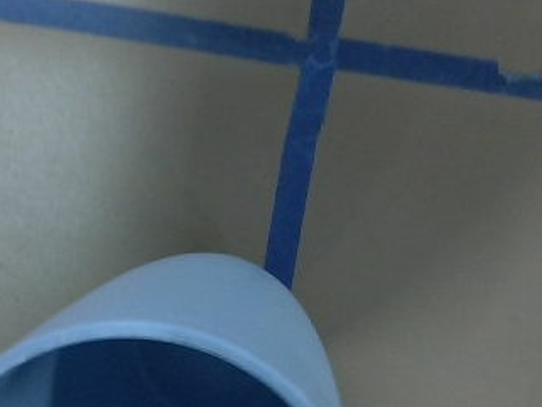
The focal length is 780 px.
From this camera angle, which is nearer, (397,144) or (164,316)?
(164,316)

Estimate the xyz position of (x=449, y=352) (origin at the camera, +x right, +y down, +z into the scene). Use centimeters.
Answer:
(5.7, 4.7, 24.9)

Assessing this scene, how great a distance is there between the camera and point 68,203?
242 mm

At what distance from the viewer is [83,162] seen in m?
0.24

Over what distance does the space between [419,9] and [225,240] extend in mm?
91

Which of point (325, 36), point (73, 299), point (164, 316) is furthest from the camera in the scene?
point (73, 299)

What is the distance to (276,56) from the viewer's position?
0.23 meters

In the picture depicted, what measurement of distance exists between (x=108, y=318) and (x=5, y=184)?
0.11 m

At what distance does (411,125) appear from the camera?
233 mm

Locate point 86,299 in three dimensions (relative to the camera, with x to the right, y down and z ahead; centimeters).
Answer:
(-4.4, 2.3, 18.9)

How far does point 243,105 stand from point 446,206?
69mm

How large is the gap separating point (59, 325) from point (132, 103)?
9.9 centimetres

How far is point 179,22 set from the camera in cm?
22.9

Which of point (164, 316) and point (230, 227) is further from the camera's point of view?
point (230, 227)

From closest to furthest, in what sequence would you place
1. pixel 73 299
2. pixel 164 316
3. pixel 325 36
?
pixel 164 316
pixel 325 36
pixel 73 299

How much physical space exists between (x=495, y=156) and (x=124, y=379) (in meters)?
0.13

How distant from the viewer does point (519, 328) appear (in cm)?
24.6

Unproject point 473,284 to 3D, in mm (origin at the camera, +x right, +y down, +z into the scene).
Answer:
(63, 25, 244)

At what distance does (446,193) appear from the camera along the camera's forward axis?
0.779ft

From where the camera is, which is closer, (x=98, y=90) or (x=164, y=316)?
(x=164, y=316)

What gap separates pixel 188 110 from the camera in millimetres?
235

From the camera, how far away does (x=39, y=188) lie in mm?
241

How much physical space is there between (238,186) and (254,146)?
1.3 centimetres
